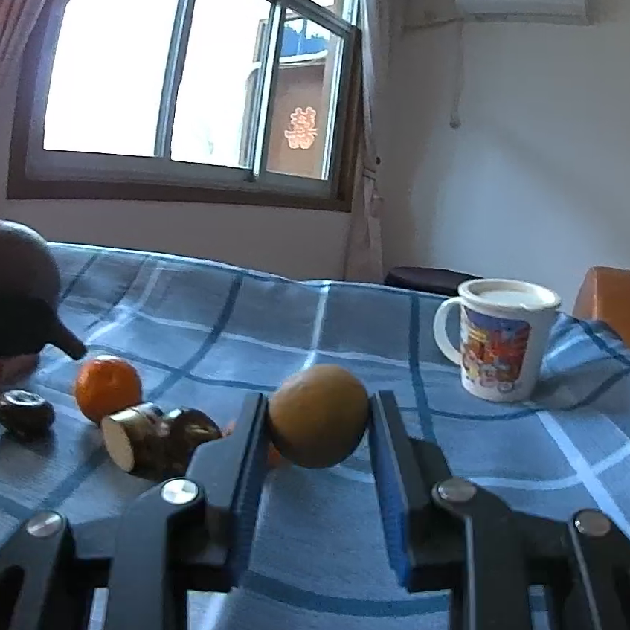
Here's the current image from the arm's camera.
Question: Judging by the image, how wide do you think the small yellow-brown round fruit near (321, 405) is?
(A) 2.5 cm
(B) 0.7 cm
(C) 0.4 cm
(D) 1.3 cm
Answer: (A)

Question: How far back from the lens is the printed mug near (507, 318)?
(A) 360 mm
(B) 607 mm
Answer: (A)

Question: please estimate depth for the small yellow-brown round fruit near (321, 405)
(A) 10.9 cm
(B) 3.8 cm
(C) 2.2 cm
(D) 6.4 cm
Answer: (A)

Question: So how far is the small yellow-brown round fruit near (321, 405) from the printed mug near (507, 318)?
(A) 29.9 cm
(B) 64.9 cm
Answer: (A)

